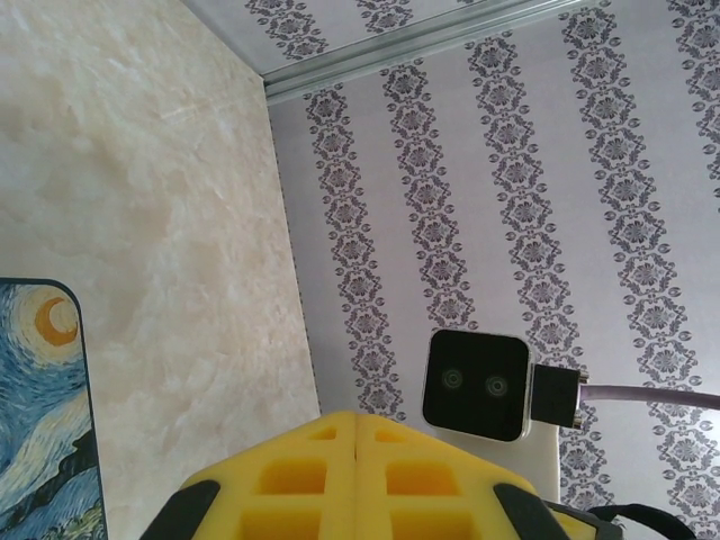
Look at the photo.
**Question:** Is the surface at 354,367 less than 100 cm from the camera? Reply YES or NO.
**Answer:** YES

**Question:** Taking depth into account, what's the distance between the surface at 695,425 and the surface at 507,266?
**Answer:** roughly 32.2 cm

**Question:** Quick one: how much further out is the surface at 600,48 than the surface at 212,200?
**Answer:** roughly 16.2 cm

